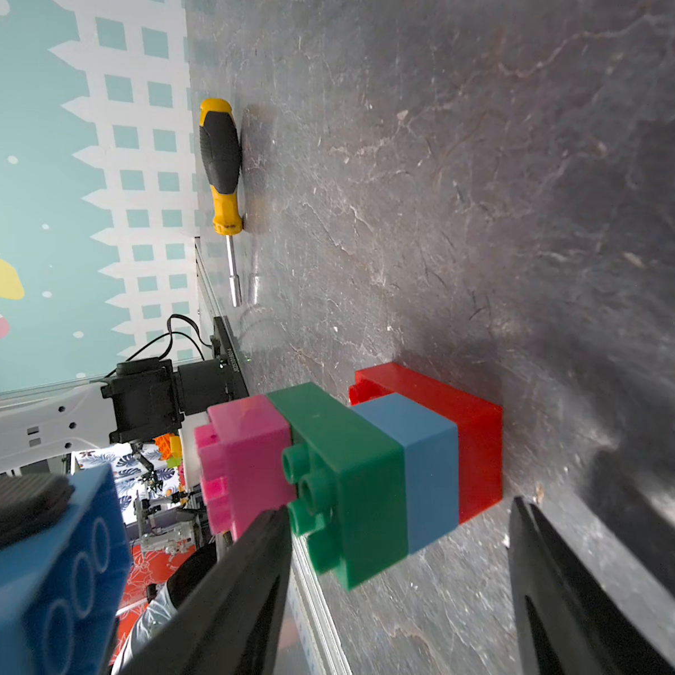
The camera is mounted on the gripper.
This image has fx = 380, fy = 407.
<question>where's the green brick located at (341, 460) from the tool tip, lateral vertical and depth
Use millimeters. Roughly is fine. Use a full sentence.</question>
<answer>From the current fingertip position, the green brick located at (341, 460) is reached by moving 13 mm left, 18 mm up and 8 mm forward.</answer>
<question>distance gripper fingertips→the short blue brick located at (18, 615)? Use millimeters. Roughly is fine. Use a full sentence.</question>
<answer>The separation between the fingertips and the short blue brick located at (18, 615) measures 70 mm.</answer>
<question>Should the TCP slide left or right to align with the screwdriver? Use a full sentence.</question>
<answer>Relative to the end effector, the screwdriver falls on the left.</answer>
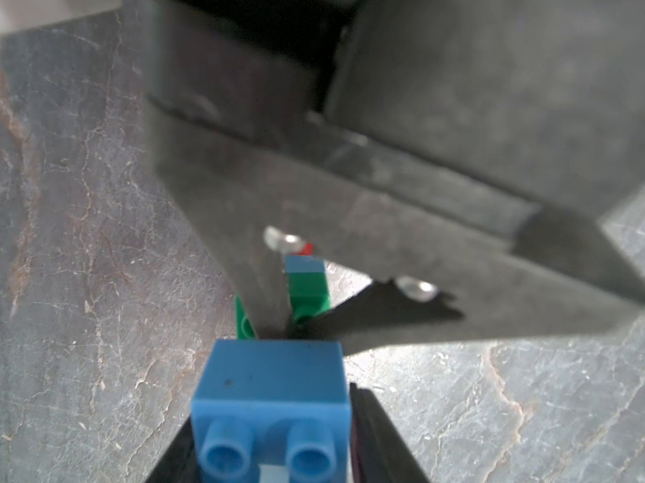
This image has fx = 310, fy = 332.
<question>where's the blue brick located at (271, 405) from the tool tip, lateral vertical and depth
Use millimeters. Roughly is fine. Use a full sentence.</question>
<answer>From the current fingertip position, the blue brick located at (271, 405) is reached by moving 3 mm left, 27 mm up and 17 mm back.</answer>
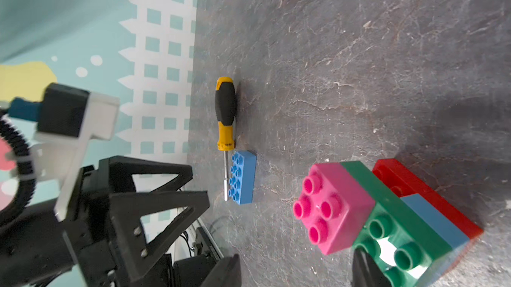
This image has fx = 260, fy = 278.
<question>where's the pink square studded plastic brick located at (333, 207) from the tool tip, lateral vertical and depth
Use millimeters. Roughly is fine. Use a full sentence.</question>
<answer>From the current fingertip position, the pink square studded plastic brick located at (333, 207) is reached by moving 19 mm right, 5 mm up and 31 mm forward.</answer>
